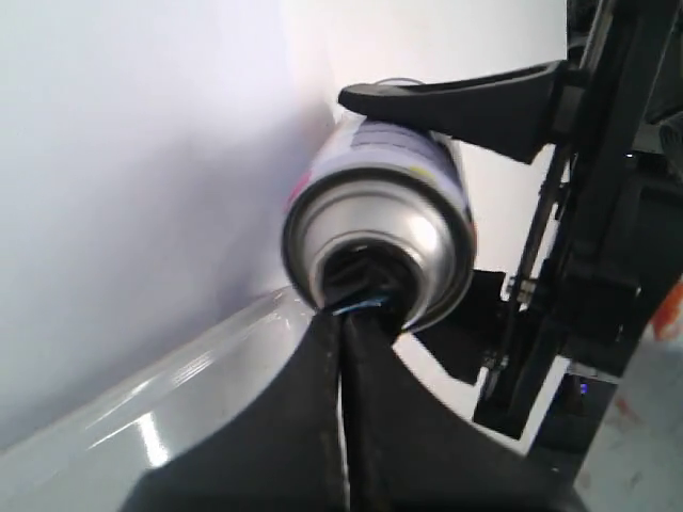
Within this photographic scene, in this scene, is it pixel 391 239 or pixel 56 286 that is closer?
pixel 391 239

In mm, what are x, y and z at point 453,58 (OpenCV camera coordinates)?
(86, -132, 400)

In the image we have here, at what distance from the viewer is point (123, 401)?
0.632 ft

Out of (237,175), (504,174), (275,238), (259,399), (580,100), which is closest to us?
(259,399)

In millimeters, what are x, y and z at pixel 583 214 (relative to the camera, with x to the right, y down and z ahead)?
(76, -5, 165)

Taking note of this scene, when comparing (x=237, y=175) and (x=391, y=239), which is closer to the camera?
(x=391, y=239)

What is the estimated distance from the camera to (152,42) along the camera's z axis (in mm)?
196

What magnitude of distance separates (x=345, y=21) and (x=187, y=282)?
0.169 meters

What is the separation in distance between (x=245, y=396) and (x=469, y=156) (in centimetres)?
28.0

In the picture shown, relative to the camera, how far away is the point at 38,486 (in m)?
0.172

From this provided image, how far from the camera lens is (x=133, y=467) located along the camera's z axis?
199 millimetres

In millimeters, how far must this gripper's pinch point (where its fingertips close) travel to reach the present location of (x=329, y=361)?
29

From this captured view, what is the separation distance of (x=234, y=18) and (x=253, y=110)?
0.039 metres

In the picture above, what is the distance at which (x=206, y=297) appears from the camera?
8.85 inches

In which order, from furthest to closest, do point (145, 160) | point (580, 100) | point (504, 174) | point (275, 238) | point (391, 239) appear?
point (504, 174) → point (275, 238) → point (145, 160) → point (580, 100) → point (391, 239)

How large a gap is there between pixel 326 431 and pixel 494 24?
0.465 m

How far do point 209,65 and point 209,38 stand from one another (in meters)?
0.011

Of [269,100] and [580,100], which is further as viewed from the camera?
[269,100]

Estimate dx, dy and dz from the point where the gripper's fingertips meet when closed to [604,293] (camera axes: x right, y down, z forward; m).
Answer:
(0.080, -0.013, 0.044)

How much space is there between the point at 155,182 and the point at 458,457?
0.169 m

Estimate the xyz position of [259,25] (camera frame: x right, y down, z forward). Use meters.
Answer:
(-0.036, -0.094, 0.239)

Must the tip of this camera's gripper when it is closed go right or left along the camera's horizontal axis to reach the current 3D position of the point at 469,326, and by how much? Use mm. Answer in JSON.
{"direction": "right", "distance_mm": 48}

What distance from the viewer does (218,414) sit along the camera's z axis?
232 millimetres

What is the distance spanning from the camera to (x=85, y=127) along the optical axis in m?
0.178

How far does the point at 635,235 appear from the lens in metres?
0.160

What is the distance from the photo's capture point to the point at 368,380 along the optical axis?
0.086m

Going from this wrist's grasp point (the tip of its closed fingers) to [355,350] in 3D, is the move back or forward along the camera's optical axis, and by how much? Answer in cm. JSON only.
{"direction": "back", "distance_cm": 2.2}
